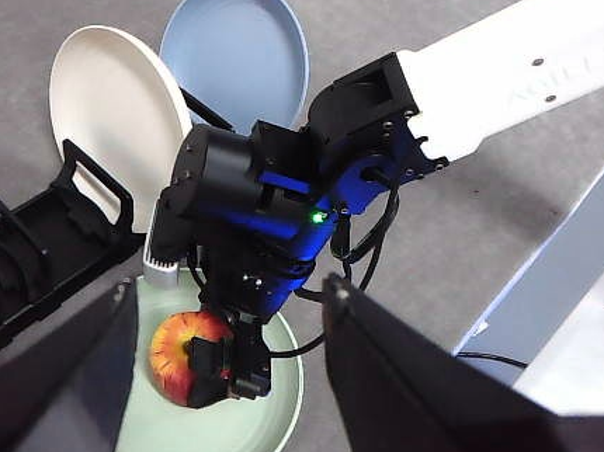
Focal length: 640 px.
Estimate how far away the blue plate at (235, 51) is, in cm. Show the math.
True size: about 14.3 cm
Edge pixels: (204, 103), (284, 2)
Size in the image = sqrt((284 - 204)^2 + (103 - 2)^2) = 129 px
Distance = focal length * true size / size in the image = 640 * 14.3 / 129 = 70.9 cm
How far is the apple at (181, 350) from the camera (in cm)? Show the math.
True size: about 6.5 cm
Edge pixels: (159, 386), (206, 311)
Size in the image = sqrt((206 - 159)^2 + (386 - 311)^2) = 89 px
Distance = focal length * true size / size in the image = 640 * 6.5 / 89 = 46.7 cm
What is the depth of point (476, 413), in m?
0.078
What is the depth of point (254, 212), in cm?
39.0
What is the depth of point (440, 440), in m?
0.078
